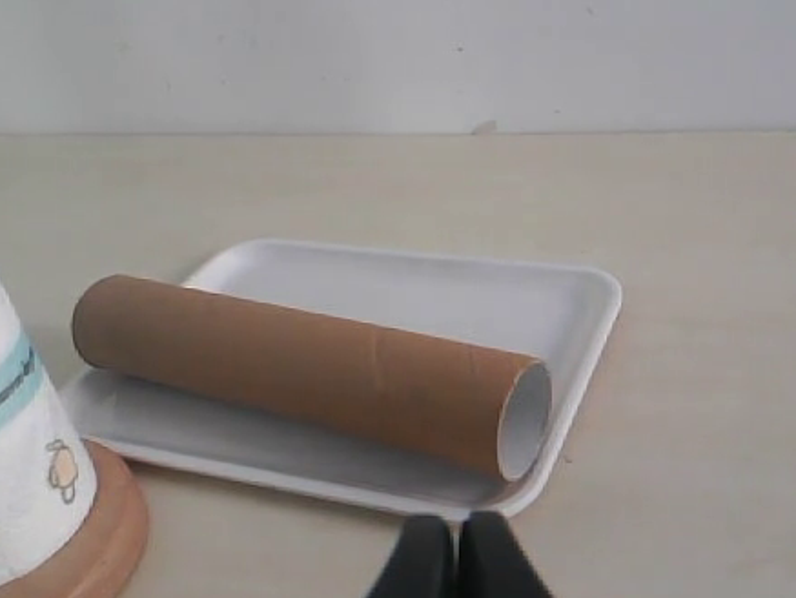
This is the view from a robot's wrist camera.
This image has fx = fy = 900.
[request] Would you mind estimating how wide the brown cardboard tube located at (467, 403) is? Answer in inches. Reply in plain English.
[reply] Width-wise, the brown cardboard tube located at (467, 403) comes in at 1.9 in.
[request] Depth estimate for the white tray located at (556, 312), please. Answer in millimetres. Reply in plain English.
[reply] Looking through the camera, the white tray located at (556, 312) is about 489 mm away.
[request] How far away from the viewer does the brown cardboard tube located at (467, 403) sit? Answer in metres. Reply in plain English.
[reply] In this image, the depth of the brown cardboard tube located at (467, 403) is roughly 0.354 m.
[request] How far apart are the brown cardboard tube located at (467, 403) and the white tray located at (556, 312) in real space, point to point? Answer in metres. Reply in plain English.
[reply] distance from the brown cardboard tube located at (467, 403) to the white tray located at (556, 312) is roughly 0.149 m
